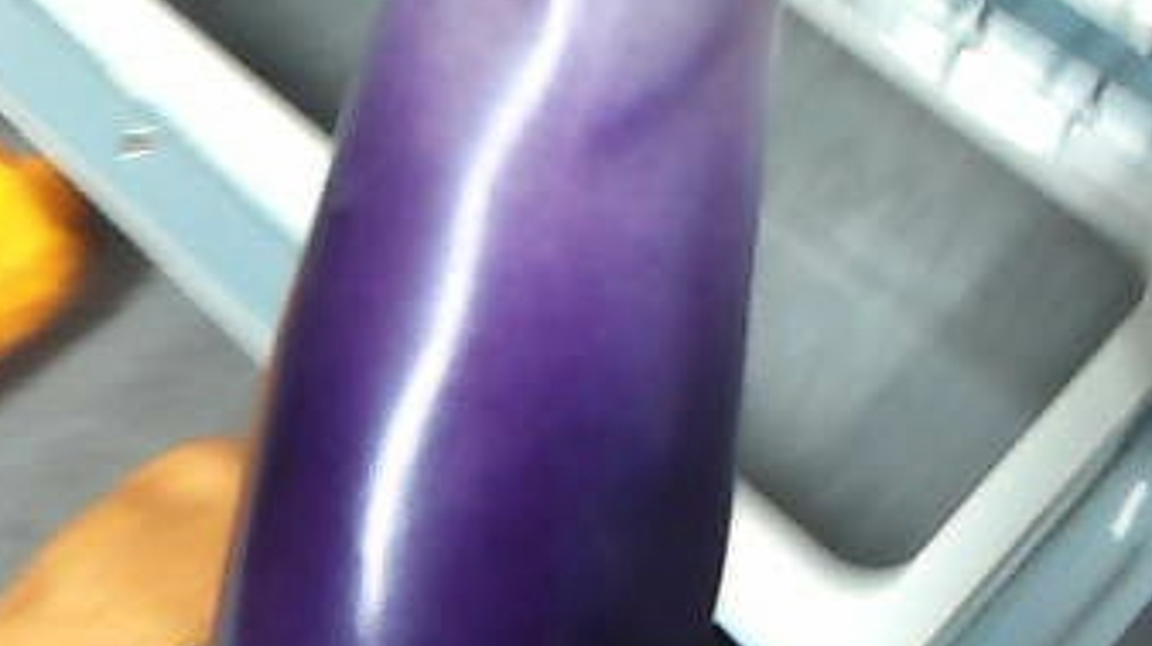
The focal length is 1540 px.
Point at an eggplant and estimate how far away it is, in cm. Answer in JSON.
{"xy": [470, 593], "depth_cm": 9.2}
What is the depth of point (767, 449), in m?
0.326
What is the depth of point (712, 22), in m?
0.098
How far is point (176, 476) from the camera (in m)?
0.293
